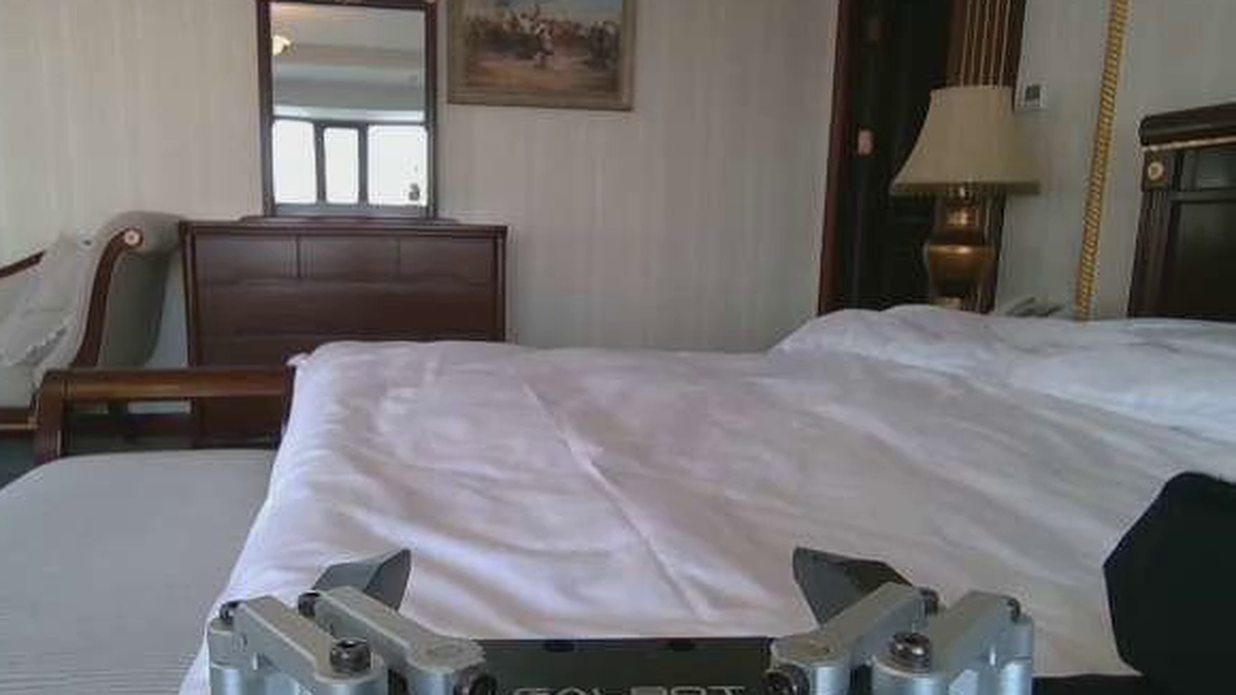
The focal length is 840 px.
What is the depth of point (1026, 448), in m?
0.955
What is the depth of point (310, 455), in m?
0.930
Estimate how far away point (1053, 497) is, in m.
0.804
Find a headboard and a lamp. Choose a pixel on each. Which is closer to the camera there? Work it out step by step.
Headboard: at (1185, 235), depth: about 211.9 cm
Lamp: at (968, 160), depth: about 249.4 cm
Depths: 211.9 < 249.4
Closer: headboard
